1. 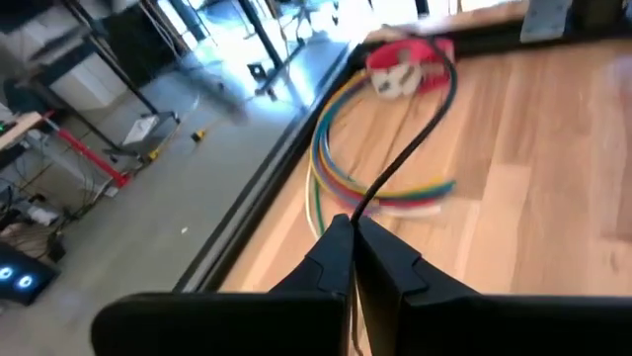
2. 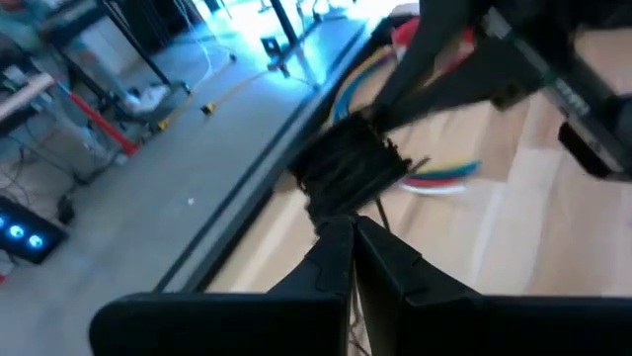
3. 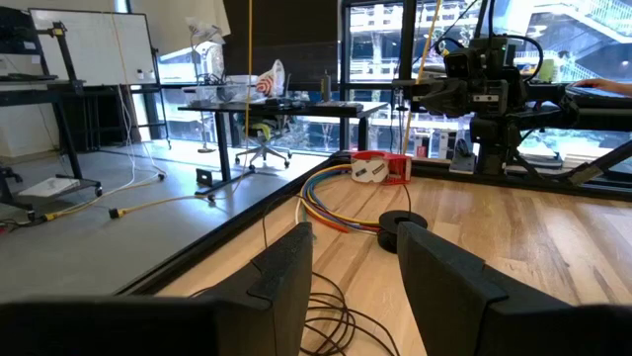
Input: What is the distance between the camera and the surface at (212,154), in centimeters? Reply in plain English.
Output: Looks like 399.7 cm.
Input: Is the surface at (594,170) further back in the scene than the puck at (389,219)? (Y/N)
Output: Y
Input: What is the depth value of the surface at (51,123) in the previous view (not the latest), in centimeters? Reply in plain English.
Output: It's 263.7 cm away.
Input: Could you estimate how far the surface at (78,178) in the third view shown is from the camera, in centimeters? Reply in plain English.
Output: The surface at (78,178) in the third view shown sits about 294.7 cm away.
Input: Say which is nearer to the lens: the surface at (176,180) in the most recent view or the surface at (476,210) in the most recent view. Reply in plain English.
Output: The surface at (476,210) in the most recent view, by the look of it.
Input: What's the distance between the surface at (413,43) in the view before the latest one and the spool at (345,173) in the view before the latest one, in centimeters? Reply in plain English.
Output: That's roughly 7.0 cm.
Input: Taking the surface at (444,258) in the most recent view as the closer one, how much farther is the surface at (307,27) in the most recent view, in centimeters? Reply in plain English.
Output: About 326.3 cm further away.
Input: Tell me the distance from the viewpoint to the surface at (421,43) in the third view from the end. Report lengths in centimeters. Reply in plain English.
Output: Roughly 48.5 cm.
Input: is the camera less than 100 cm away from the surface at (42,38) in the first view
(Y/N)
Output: N
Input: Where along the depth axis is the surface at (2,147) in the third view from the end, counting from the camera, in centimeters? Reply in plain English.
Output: It's roughly 207.7 cm from the lens.
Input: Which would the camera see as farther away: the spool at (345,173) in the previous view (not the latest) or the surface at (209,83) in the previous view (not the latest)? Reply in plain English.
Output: The surface at (209,83) in the previous view (not the latest) lies farther out.
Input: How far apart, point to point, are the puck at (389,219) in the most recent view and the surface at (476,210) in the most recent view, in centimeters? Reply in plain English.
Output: Somewhere around 19.9 cm.
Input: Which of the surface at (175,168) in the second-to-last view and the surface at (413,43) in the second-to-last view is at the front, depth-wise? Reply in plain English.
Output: The surface at (413,43) in the second-to-last view, by the look of it.
